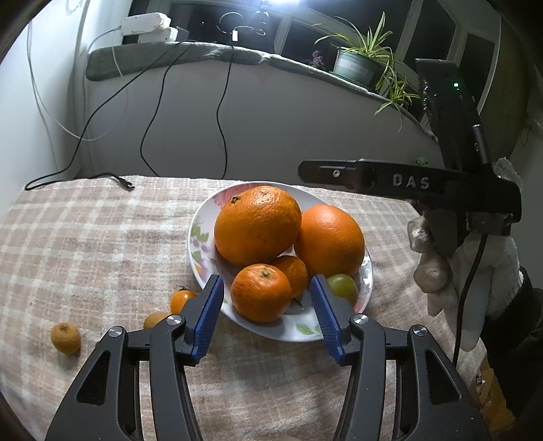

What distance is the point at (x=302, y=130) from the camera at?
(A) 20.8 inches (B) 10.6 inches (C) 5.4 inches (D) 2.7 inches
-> (A) 20.8 inches
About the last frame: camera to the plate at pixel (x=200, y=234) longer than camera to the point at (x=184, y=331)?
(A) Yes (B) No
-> (A) Yes
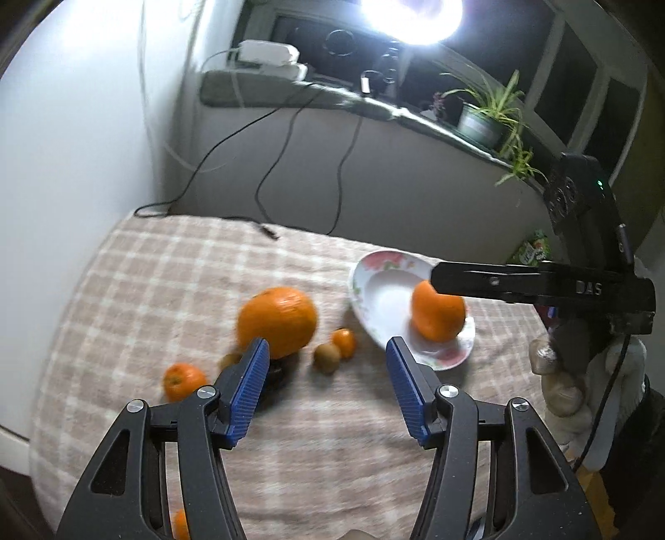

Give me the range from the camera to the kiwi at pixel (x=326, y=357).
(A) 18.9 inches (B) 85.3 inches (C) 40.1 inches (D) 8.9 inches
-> (D) 8.9 inches
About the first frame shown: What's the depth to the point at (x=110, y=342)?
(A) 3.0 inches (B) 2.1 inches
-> (B) 2.1 inches
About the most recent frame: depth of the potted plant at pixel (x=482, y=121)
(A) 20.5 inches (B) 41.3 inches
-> (A) 20.5 inches
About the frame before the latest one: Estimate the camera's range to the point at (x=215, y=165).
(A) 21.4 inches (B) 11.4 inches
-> (A) 21.4 inches
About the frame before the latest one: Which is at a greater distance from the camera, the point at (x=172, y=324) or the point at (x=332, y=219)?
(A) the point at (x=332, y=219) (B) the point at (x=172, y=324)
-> (A) the point at (x=332, y=219)
